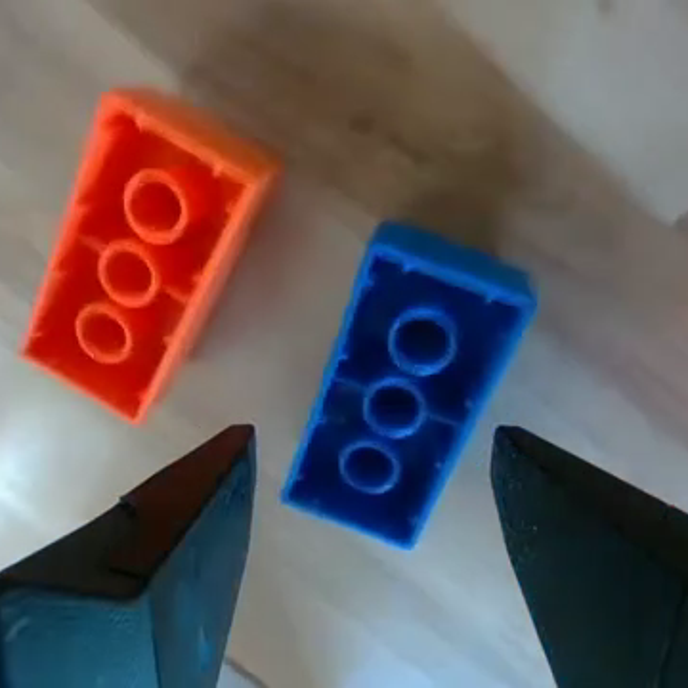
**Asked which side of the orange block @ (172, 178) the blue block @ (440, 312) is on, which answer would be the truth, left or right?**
right

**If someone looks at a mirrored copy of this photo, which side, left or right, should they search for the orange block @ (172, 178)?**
right

